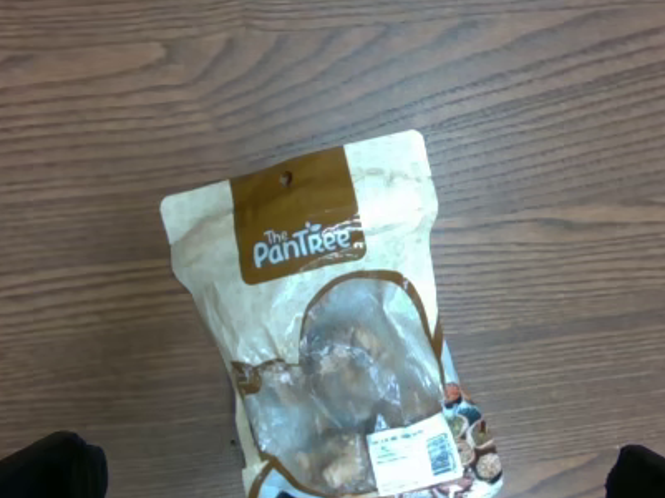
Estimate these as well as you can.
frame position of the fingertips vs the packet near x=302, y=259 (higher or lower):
Lower.
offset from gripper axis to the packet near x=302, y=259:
2.8 cm to the left and 4.8 cm down.
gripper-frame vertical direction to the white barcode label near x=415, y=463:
Down.
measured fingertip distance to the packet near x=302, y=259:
20.2 cm.
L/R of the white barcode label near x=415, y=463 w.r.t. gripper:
Right.
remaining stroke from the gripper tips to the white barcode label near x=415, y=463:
15.4 cm.
